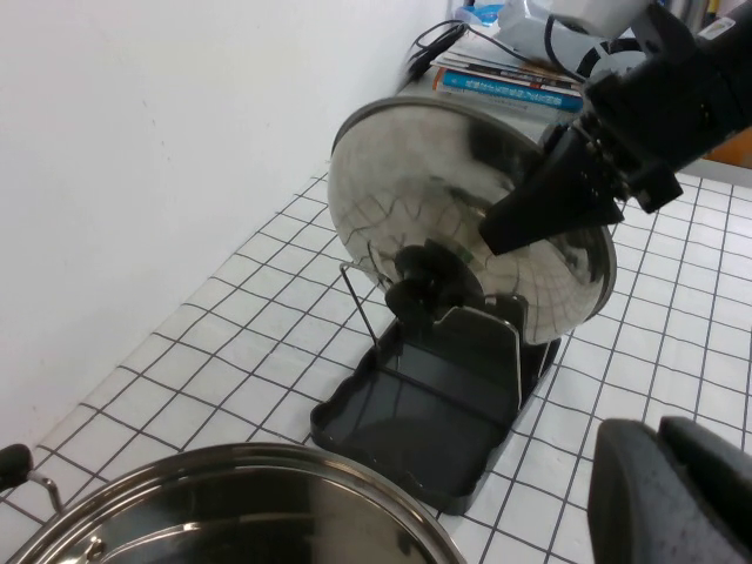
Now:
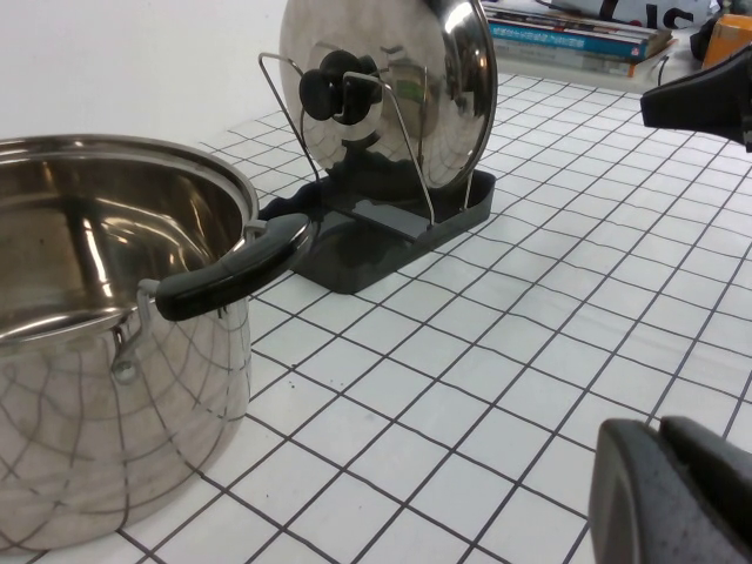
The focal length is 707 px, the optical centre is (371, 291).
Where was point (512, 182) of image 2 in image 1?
hidden
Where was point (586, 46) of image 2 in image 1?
[564, 104]
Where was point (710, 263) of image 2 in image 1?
out of view
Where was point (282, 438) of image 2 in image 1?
out of view
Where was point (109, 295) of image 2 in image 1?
out of view
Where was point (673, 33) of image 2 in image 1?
hidden
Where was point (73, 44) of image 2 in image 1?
[99, 239]
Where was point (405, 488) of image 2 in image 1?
out of view
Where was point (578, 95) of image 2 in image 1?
hidden
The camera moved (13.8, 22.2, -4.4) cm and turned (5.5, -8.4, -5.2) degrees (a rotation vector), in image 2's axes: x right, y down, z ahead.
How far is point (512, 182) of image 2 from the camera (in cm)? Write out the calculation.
Match in image 1: hidden, so can't triangulate
Depth ≈ 71.7 cm
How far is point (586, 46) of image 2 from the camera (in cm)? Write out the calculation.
Match in image 1: (564, 104)
Lens distortion: small
Corrected for the turn = (564, 104) rotated by (-5.5, 8.4, 5.2) degrees = (690, 190)
Shift in y = 190 - 46 = 144 px
Pixels from centre = 190 - 291 = -101 px
Depth = (focal length * move down - pixels from centre * move ahead) / shift = (707 * 22.2 - (-101) * (-4.4)) / 144 = (15695.4 - 444.4) / 144 = 15251 / 144 = 105.9 cm
